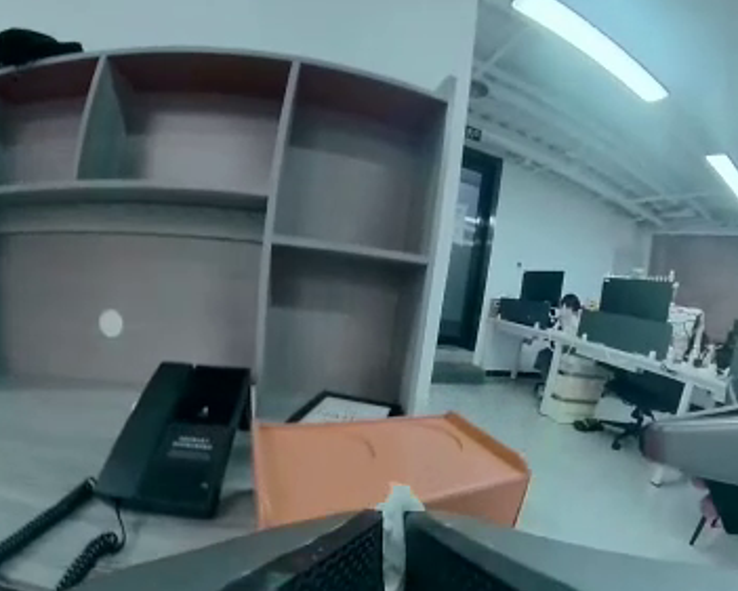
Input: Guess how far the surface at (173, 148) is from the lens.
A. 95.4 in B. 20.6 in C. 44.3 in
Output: B
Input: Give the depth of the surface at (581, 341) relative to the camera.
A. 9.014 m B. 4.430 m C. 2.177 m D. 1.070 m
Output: C
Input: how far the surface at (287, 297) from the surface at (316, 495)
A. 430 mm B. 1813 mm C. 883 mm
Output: A
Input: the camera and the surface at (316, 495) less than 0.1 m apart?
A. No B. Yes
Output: A
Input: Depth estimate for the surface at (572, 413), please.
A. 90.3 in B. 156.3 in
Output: A
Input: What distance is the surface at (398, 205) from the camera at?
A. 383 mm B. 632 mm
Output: B
